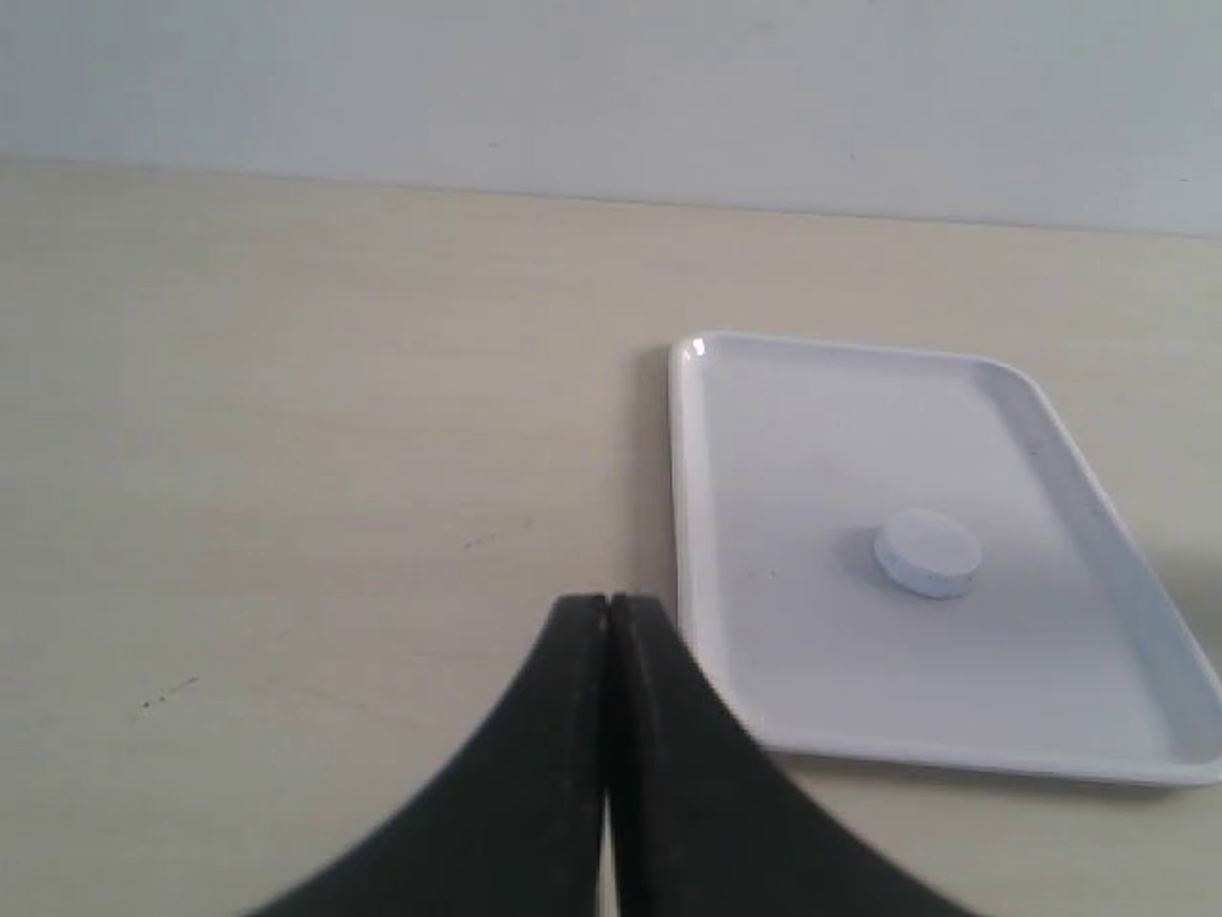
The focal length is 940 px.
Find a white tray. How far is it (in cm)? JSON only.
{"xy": [1066, 669], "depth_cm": 33.4}
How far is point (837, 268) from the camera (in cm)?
59.5
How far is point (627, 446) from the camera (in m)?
0.420
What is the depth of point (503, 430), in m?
0.422
